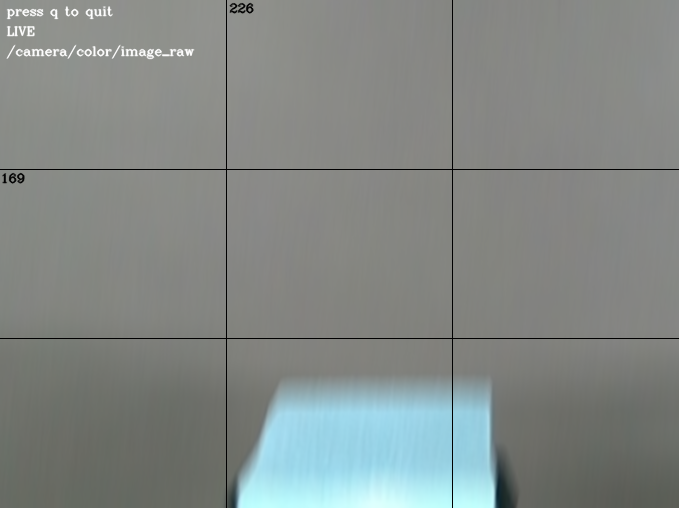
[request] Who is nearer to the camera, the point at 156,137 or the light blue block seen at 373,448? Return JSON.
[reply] {"value": "light blue block seen at 373,448"}
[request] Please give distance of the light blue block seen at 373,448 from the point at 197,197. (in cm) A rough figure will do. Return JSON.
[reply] {"value_cm": 24}
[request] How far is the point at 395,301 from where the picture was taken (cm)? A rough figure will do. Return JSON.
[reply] {"value_cm": 35}
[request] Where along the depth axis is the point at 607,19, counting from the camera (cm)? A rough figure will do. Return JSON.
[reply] {"value_cm": 32}
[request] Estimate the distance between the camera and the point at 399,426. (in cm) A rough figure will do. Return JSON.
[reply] {"value_cm": 16}
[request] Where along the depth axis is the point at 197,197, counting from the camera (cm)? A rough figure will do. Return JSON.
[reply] {"value_cm": 36}
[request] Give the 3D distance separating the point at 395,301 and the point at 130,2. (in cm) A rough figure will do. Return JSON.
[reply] {"value_cm": 21}
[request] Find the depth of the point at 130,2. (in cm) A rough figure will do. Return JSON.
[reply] {"value_cm": 35}
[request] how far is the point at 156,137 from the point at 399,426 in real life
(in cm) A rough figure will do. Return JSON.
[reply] {"value_cm": 25}
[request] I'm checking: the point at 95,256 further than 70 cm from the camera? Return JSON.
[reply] {"value": false}
